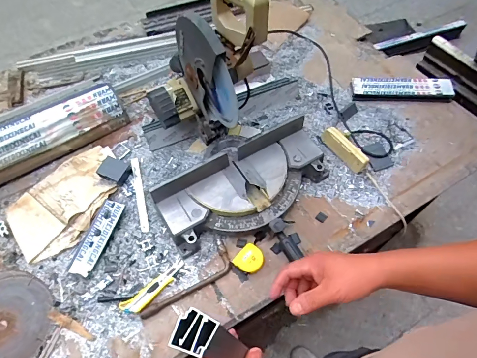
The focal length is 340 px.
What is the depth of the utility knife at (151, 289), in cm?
82.8
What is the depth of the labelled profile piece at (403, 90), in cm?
116.1
